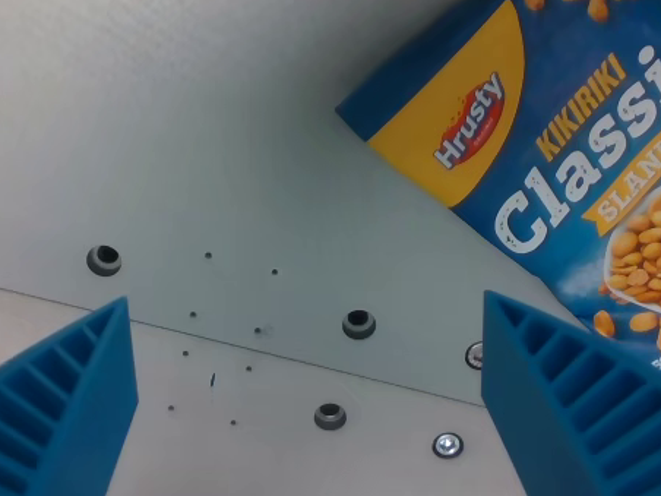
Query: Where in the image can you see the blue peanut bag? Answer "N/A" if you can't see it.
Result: 588,157
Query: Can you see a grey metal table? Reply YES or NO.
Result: YES
